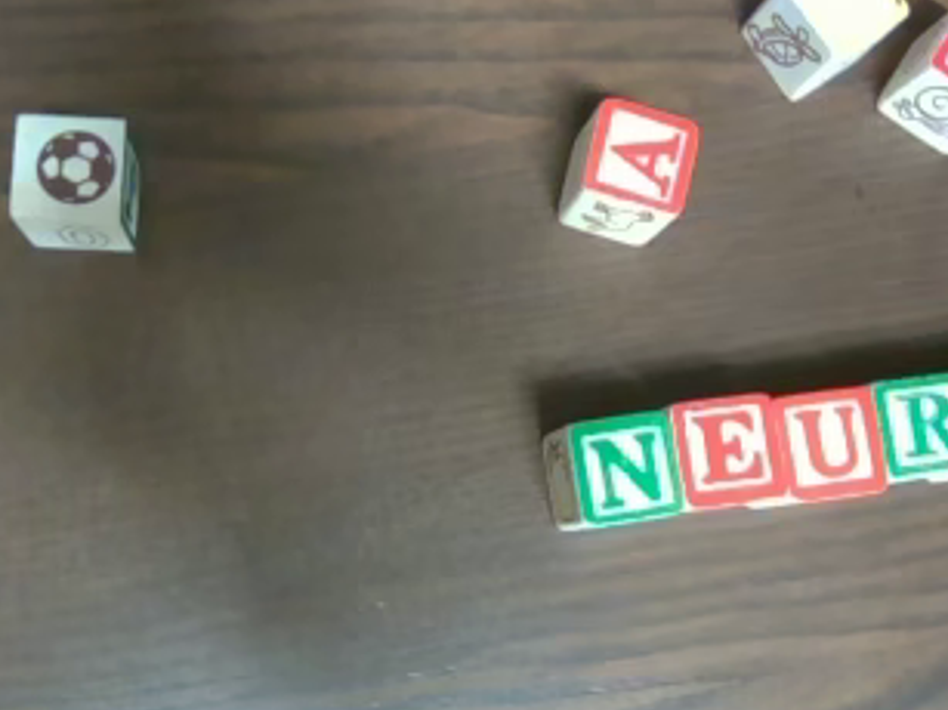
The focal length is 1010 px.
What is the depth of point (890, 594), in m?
0.309
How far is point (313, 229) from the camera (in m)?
0.308
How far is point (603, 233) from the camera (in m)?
0.311
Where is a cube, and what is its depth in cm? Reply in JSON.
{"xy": [634, 171], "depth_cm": 28.4}
